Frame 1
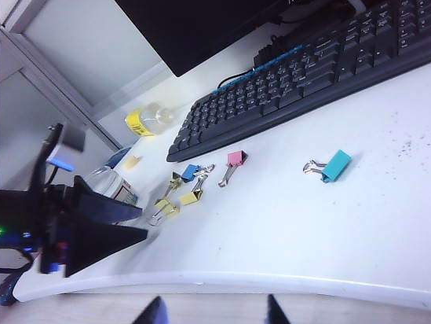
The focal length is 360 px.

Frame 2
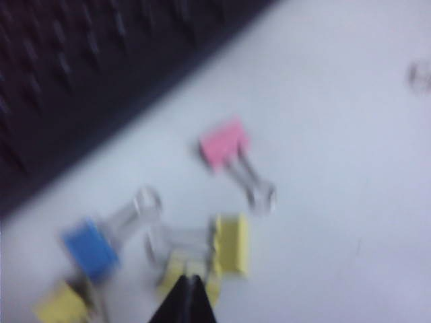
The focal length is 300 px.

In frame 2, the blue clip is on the left.
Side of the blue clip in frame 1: right.
